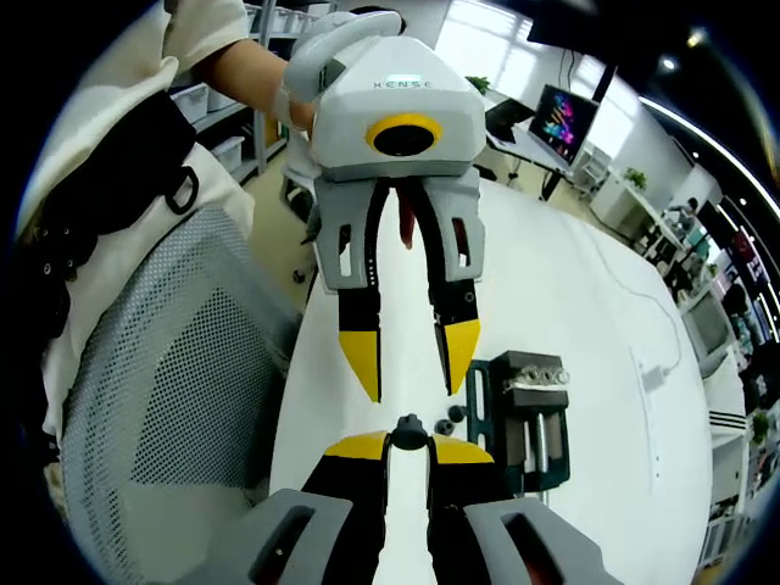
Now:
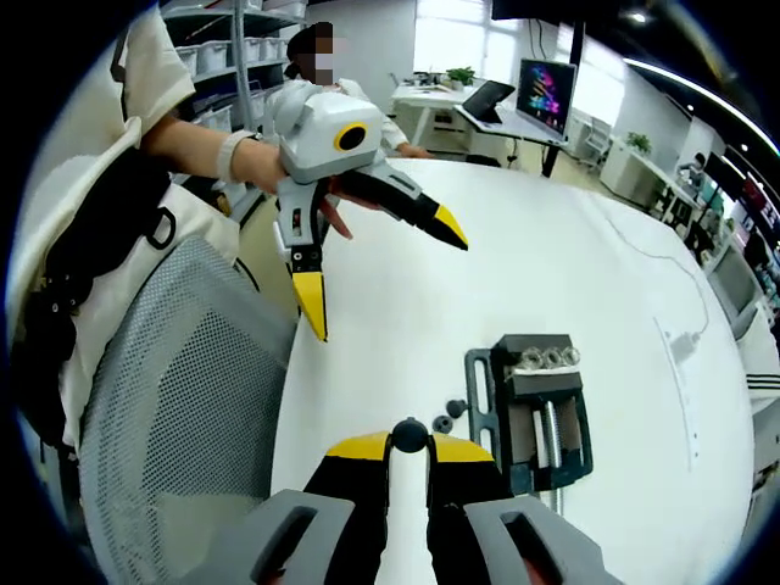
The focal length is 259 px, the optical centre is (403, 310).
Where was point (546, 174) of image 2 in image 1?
[544, 198]
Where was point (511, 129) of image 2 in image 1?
[523, 151]
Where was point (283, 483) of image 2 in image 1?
[281, 482]
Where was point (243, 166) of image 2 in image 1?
moved
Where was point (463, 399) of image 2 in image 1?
[464, 405]
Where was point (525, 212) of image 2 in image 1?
[526, 234]
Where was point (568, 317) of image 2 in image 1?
[556, 339]
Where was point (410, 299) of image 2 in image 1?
[418, 304]
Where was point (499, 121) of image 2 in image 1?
[513, 140]
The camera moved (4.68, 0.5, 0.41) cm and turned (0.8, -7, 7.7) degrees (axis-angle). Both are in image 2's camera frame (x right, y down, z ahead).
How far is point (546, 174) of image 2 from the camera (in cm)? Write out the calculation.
Same point in image 1: (544, 198)
Lens distortion: too large to triangulate
Estimated depth ≈ 72.4 cm
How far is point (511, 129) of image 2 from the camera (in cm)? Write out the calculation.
Same point in image 1: (523, 151)
Lens distortion: too large to triangulate
Estimated depth ≈ 50.7 cm
